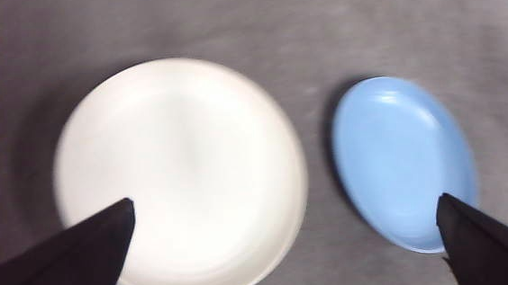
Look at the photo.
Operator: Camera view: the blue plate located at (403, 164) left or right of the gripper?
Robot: right
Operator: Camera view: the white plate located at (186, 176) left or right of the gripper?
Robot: left
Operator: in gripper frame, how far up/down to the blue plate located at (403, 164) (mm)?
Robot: down by 155
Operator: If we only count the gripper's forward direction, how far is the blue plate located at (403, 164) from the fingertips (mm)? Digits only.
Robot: 318
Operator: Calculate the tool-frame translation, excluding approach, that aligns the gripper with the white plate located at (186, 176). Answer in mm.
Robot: left by 89, then down by 110
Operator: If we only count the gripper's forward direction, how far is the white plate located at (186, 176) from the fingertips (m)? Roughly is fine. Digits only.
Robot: 0.21
